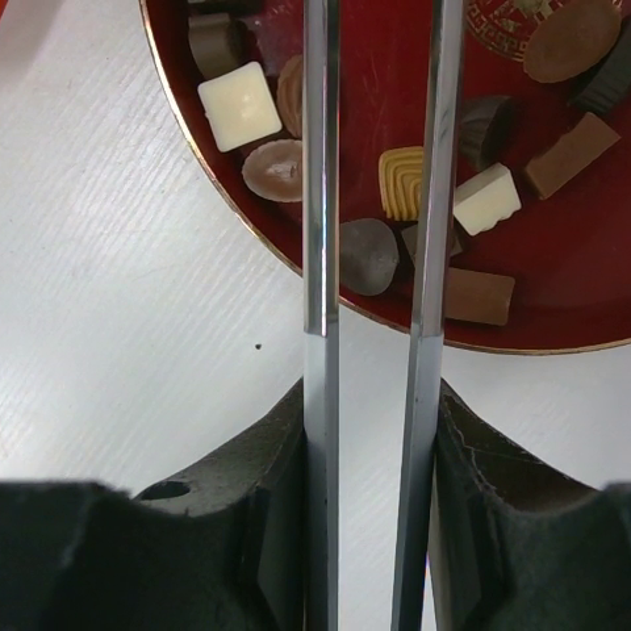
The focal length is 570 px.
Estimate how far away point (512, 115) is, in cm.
22.3
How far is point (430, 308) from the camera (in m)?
0.10
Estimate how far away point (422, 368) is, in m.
0.10
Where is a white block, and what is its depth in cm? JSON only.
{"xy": [234, 95], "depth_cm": 22.1}
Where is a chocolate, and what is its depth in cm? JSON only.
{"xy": [274, 163], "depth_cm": 22.7}
